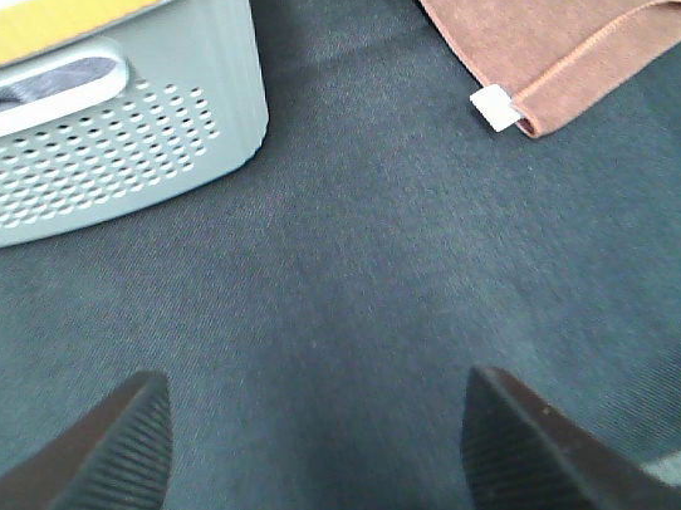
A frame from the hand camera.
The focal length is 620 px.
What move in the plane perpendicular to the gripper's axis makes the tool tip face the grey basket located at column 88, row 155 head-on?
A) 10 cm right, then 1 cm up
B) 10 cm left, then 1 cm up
B) 10 cm left, then 1 cm up

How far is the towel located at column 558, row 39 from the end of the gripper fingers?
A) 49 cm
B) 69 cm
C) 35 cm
C) 35 cm

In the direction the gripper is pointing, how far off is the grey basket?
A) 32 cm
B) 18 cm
B) 18 cm

